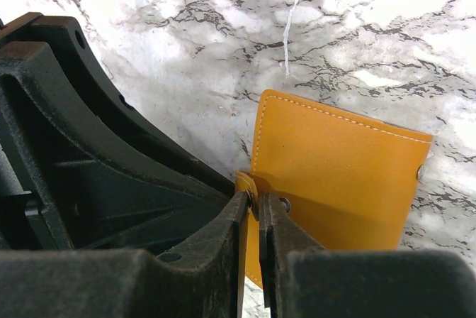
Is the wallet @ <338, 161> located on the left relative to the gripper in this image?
no
